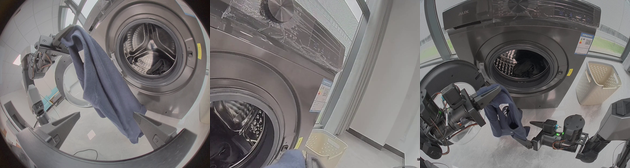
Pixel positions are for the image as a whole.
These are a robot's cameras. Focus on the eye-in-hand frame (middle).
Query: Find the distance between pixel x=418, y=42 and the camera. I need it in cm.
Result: That's 216.7 cm.
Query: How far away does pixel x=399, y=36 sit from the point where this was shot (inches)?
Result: About 91.4 in from the camera.
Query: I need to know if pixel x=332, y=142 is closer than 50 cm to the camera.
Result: Nope
